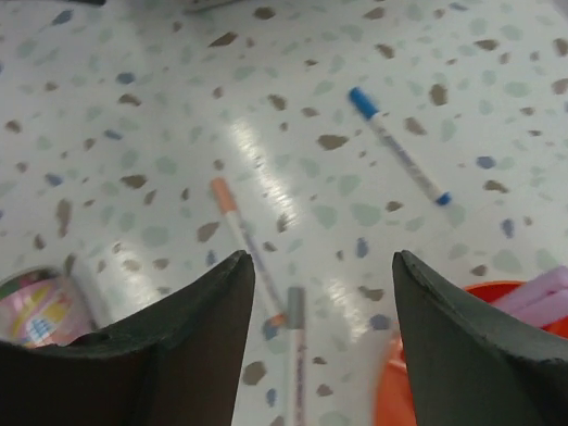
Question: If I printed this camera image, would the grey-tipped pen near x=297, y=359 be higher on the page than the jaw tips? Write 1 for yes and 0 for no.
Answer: 0.

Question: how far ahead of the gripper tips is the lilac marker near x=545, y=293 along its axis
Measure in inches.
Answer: ~1.0 in.

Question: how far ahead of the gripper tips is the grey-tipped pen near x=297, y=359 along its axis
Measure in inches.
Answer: ~1.3 in.

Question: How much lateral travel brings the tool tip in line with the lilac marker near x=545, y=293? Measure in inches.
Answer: 4.6 in to the right.

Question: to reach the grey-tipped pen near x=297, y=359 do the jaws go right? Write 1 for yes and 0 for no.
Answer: 0

